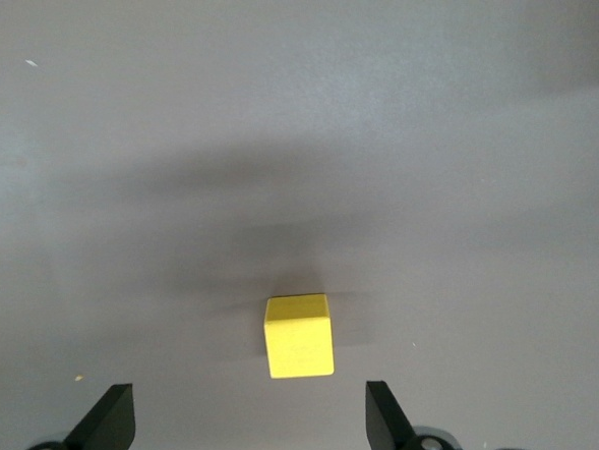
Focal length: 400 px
Operator: Is the yellow cube sitting left or right of the fingertips?
A) right B) left
Robot: A
Operator: Would moving the gripper 27 cm in its pointing direction leave it still before the yellow cube?
A) Yes B) No
Robot: B
